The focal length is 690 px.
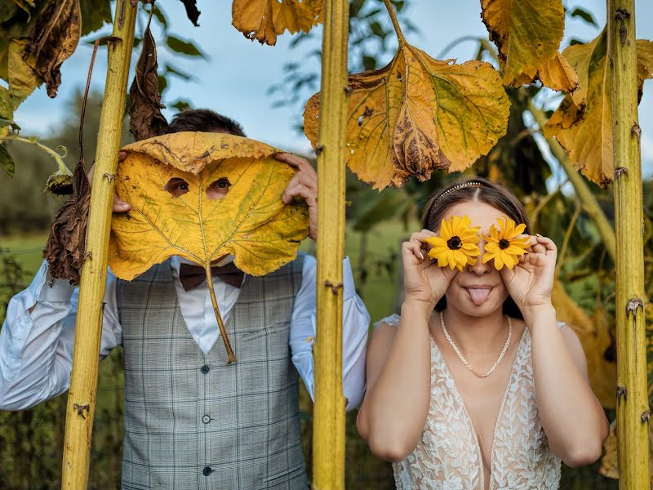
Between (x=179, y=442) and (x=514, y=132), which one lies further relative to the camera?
(x=514, y=132)

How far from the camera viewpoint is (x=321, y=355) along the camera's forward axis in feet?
3.24

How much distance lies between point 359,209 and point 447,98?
2389 millimetres

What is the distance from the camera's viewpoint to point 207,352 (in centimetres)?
177

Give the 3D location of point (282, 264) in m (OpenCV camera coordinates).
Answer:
(-0.09, 0.04, 1.32)

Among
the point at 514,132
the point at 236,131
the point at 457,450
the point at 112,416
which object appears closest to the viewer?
the point at 457,450

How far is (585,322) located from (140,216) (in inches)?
61.5

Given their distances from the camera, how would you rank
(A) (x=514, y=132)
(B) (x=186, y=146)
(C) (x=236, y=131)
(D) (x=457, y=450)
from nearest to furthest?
(B) (x=186, y=146) < (D) (x=457, y=450) < (C) (x=236, y=131) < (A) (x=514, y=132)

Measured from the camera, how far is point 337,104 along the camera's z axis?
102 centimetres

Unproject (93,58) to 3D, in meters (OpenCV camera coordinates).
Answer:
(-0.38, -0.31, 1.14)

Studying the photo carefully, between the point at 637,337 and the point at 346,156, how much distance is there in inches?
21.4

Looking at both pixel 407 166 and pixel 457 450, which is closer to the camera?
pixel 407 166

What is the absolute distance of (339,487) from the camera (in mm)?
986

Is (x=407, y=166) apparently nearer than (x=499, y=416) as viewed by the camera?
Yes

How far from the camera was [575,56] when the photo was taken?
134 cm

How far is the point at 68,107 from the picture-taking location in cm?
1029

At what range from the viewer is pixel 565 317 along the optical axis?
2.25 metres

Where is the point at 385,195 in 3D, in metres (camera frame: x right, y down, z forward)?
(0.29, -0.24, 3.38)

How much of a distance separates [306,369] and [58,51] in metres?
0.92

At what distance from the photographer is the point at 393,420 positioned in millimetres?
1454

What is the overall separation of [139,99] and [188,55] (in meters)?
0.83

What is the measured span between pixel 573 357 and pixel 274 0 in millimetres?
1067

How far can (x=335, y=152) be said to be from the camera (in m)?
1.00
